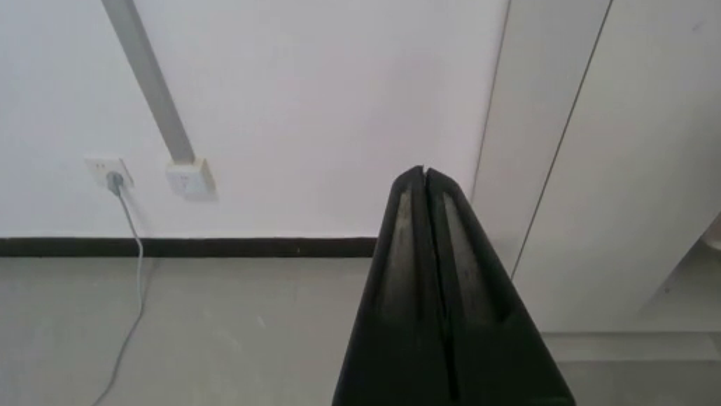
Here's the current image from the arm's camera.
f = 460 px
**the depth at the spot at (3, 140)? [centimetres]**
About 79.6 centimetres.

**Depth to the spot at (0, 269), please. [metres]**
Estimated at 1.007 metres.

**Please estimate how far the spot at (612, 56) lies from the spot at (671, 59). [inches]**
That's roughly 2.1 inches.

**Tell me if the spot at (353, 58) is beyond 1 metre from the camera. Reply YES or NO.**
NO

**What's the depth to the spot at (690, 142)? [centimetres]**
Around 44.3 centimetres.

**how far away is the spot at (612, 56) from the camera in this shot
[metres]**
Around 0.371 metres.

